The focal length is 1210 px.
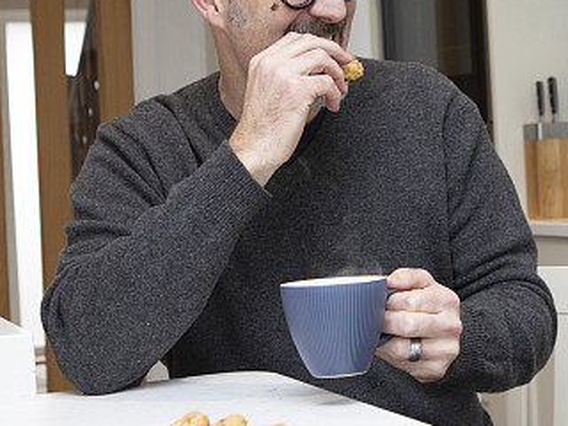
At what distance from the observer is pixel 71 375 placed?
3.90ft

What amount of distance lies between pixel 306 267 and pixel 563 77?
2.00 meters

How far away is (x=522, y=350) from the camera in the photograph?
130cm

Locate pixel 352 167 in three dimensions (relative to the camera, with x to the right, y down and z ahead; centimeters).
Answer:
(8, -5, 142)

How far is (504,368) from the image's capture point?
1.28 meters

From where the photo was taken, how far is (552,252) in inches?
117

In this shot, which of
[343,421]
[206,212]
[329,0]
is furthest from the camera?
[329,0]

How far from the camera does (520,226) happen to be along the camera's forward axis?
143cm

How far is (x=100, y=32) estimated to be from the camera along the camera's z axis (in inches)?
179

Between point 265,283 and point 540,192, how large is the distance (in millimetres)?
1896

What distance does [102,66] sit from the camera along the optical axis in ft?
14.9

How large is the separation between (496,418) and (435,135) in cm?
181

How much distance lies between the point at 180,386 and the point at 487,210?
0.46 m

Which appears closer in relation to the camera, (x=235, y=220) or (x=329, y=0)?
(x=235, y=220)

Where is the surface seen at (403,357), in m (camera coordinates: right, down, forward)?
(0.10, 0.12, 1.05)

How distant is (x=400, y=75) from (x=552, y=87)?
67.1 inches

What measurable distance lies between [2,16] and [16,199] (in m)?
0.67

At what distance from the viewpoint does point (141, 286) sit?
3.77 ft

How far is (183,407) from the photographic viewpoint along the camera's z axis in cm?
106

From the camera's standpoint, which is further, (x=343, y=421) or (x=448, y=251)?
(x=448, y=251)

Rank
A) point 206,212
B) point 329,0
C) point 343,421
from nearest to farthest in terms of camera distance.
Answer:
point 343,421 → point 206,212 → point 329,0

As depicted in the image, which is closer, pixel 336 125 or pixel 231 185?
pixel 231 185

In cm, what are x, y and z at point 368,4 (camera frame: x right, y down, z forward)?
(26, -64, 368)
